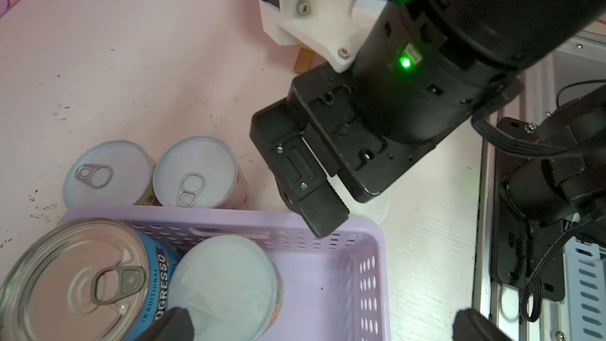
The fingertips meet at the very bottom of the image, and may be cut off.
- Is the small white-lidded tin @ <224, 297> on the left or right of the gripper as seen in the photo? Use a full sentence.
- With respect to the fingers, the small white-lidded tin @ <224, 297> is located on the left.
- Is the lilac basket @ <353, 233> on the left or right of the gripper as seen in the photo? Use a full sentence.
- With respect to the fingers, the lilac basket @ <353, 233> is located on the right.
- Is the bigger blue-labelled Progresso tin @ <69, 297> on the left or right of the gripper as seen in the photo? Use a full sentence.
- With respect to the fingers, the bigger blue-labelled Progresso tin @ <69, 297> is located on the left.
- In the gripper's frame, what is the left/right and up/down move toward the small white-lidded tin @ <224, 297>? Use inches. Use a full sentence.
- The alignment correction needed for the small white-lidded tin @ <224, 297> in the end effector's frame is 2.6 in to the left and 2.9 in down.
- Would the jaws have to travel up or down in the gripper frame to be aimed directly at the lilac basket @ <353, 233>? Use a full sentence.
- In the gripper's own frame, pointing straight at the lilac basket @ <353, 233> requires the gripper to move down.
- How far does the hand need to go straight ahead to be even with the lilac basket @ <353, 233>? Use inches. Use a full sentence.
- The along-axis distance from the fingertips to the lilac basket @ <353, 233> works out to 4.7 in.
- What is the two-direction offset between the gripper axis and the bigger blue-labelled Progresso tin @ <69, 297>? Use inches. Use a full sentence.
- The in-plane displacement from the gripper axis to the bigger blue-labelled Progresso tin @ <69, 297> amounts to 6.0 in to the left and 2.1 in down.
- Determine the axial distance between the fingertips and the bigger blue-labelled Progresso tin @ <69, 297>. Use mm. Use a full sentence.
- To be level with the bigger blue-labelled Progresso tin @ <69, 297>, the gripper must still advance 55 mm.
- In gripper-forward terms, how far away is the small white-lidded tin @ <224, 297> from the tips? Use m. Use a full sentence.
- The forward offset of the small white-lidded tin @ <224, 297> from the gripper's fingertips along the tool axis is 0.071 m.
